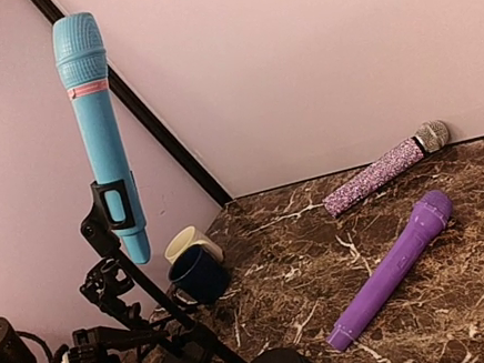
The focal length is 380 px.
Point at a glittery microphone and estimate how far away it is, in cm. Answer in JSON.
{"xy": [431, 137], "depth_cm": 56.7}
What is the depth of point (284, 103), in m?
0.709
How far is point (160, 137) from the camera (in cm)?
94.8
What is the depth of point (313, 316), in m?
0.503
